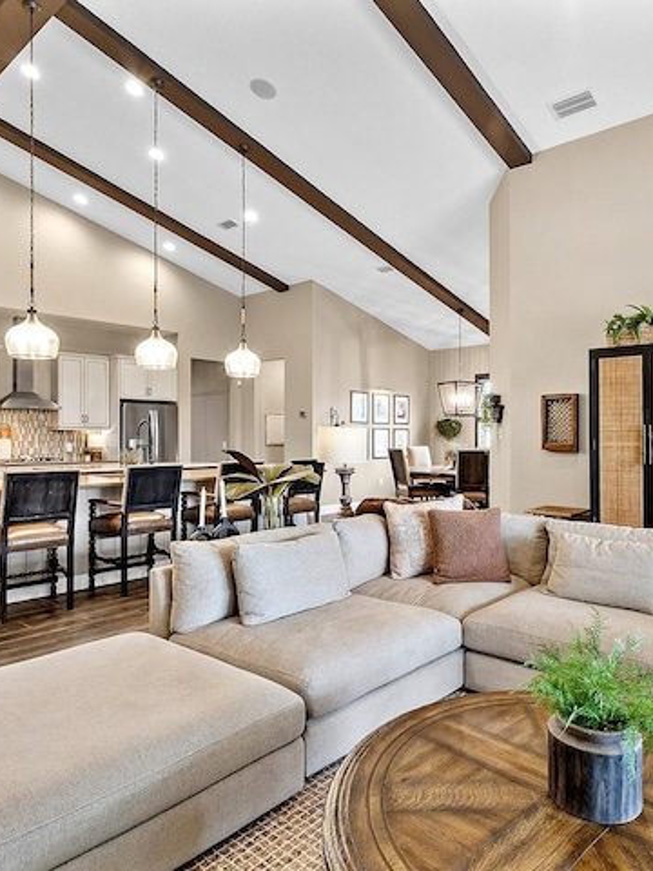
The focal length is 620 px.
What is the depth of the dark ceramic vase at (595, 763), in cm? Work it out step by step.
Endpoints: (550, 715), (637, 818)
True span ≈ 28.9 cm
Span in the image = √((637 − 550)² + (818 − 715)²) = 135 px
Depth = focal length × true span ÷ span in the image = 620 × 28.9 ÷ 135 = 132.7 cm
